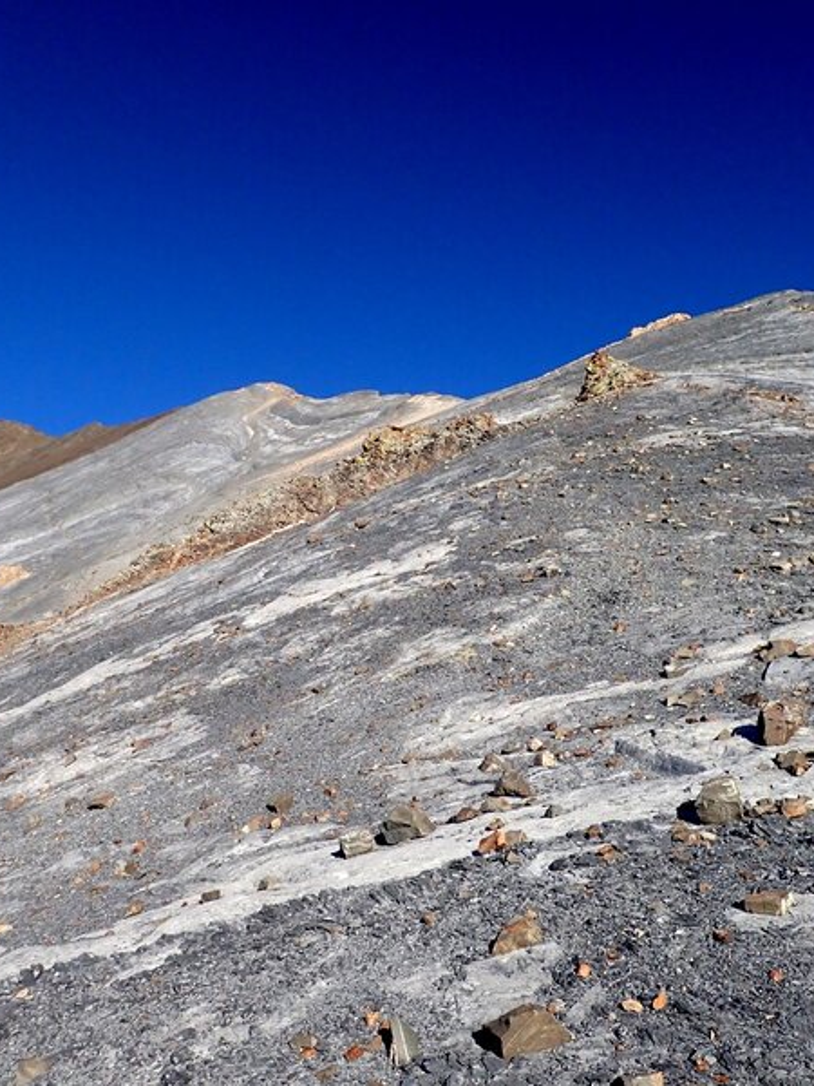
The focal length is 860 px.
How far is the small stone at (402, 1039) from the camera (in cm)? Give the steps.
Opposite edges: (389, 1016), (408, 1067)
Actual span: about 29.9 cm
Apparent span = sqrt((408 - 389)^2 + (1067 - 1016)^2) = 54 px
Depth = focal length * actual span / apparent span = 860 * 29.9 / 54 = 476.2 cm
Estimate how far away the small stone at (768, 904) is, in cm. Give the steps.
Opposite edges: (741, 901), (789, 905)
Actual span: about 29.1 cm
Apparent span = sqrt((789 - 741)^2 + (905 - 901)^2) = 48 px
Depth = focal length * actual span / apparent span = 860 * 29.1 / 48 = 521.4 cm
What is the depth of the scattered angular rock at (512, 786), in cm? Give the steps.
Opposite edges: (491, 791), (533, 791)
Actual span: about 36.6 cm
Apparent span = 533 - 491 = 42 px
Depth = focal length * actual span / apparent span = 860 * 36.6 / 42 = 749.4 cm
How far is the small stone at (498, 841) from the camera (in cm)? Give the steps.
Opposite edges: (475, 850), (526, 836)
Actual span: about 41.6 cm
Apparent span = sqrt((526 - 475)^2 + (850 - 836)^2) = 53 px
Depth = focal length * actual span / apparent span = 860 * 41.6 / 53 = 675.0 cm
